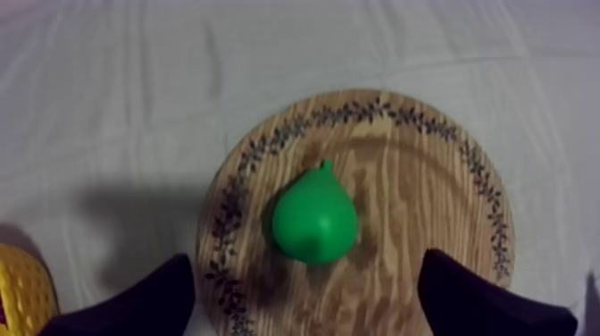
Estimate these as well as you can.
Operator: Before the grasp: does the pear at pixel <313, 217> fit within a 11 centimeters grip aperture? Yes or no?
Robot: yes
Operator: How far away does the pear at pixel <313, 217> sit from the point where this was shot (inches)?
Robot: about 11.4 inches
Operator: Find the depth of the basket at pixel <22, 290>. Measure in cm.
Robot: about 19.8 centimeters
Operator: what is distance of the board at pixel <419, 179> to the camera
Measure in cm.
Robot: about 34.6 centimeters
